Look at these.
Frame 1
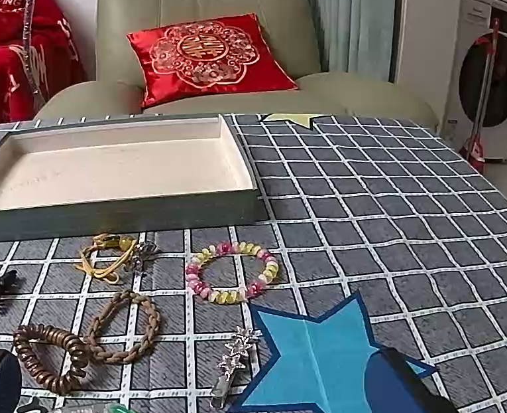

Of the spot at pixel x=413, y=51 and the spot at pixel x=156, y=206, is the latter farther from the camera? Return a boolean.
false

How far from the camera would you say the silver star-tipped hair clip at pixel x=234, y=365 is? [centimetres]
around 22.8 centimetres

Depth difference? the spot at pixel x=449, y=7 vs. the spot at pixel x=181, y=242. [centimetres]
around 88.0 centimetres

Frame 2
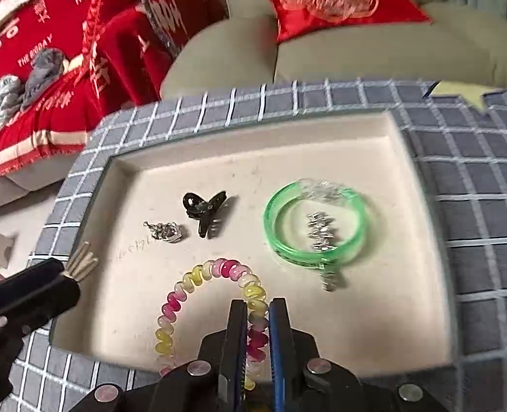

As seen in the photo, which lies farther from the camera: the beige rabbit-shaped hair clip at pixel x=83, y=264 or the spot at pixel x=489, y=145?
the spot at pixel x=489, y=145

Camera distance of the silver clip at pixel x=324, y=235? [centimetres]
around 21.6 centimetres

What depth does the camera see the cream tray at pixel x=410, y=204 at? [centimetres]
around 20.7 centimetres

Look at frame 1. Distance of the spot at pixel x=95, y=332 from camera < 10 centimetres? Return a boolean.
false

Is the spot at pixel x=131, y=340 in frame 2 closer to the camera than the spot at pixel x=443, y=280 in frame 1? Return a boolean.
true

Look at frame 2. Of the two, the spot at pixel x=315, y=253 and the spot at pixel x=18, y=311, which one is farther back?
the spot at pixel x=315, y=253

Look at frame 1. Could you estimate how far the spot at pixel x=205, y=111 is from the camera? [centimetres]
around 92.5 centimetres

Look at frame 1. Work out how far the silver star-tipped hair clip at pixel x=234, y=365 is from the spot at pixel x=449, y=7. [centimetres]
around 147.3 centimetres

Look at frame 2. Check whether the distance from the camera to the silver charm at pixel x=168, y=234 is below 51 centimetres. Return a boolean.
true

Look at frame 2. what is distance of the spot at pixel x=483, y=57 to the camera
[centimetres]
around 44.7 centimetres

